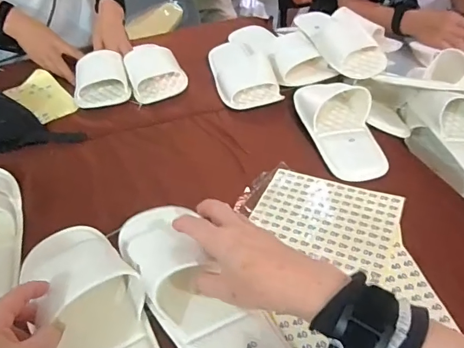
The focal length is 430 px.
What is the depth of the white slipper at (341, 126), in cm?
65.9
